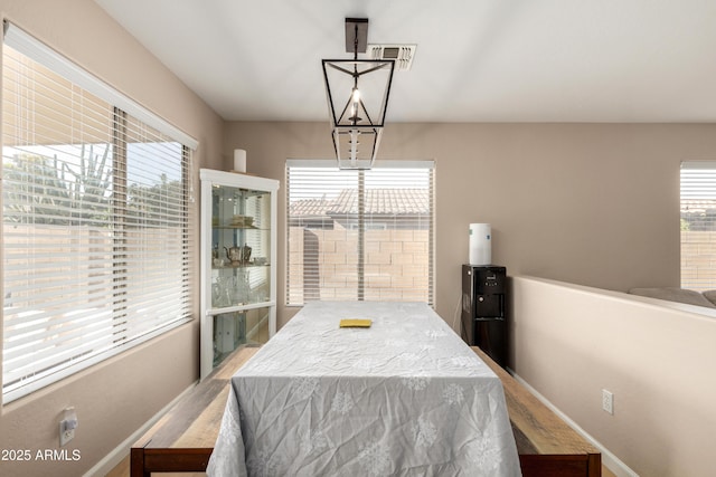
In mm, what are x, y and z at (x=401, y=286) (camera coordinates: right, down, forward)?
(464, 518, 3564)

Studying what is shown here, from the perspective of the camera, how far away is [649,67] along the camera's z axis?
2.34 m

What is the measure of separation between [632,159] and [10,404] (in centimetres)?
500

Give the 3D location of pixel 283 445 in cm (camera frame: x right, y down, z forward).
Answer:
(-28, 77, 124)

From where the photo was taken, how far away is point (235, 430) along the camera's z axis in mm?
1190

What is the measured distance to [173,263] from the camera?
2.60m

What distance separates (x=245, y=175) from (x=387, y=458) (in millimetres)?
2543

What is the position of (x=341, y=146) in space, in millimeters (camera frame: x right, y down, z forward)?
(-170, -962, 3469)

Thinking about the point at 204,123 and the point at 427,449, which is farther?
the point at 204,123

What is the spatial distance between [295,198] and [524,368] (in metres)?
2.73

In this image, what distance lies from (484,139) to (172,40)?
287 centimetres

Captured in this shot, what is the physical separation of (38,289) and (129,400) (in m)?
0.92

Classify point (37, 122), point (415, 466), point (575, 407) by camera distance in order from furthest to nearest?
point (575, 407) → point (37, 122) → point (415, 466)

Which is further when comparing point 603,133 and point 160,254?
point 603,133

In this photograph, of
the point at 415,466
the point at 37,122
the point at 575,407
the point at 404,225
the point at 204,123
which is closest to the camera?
the point at 415,466

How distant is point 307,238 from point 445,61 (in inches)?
83.5

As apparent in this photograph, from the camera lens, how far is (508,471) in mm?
1126

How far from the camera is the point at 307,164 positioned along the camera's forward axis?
11.6 ft

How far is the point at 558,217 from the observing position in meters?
3.46

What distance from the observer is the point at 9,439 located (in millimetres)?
1325

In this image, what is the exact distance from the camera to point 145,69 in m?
2.17

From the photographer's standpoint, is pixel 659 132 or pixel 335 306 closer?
pixel 335 306

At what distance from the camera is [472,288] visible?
10.2 ft
